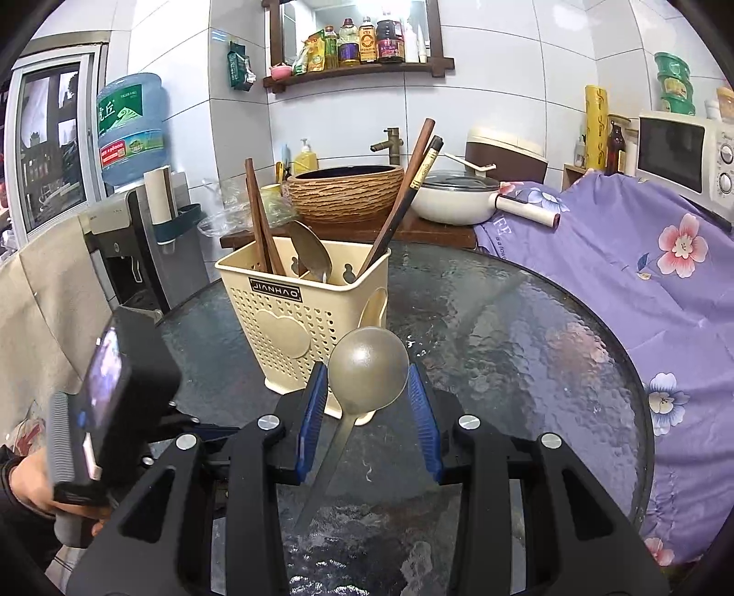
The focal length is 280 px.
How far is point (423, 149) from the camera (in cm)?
18.7
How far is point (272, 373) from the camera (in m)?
0.28
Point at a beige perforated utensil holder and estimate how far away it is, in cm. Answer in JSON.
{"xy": [294, 321], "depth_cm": 20.6}
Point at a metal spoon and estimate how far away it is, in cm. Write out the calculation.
Location: (314, 257)
Edge pixels: (289, 223), (329, 276)
Size in the image = √((329 − 289)² + (276 − 223)²) = 66 px
Real size ≈ 5.4 cm
Distance = focal length × real size / size in the image = 280 × 5.4 / 66 = 22.9 cm
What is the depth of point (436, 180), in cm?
72.0
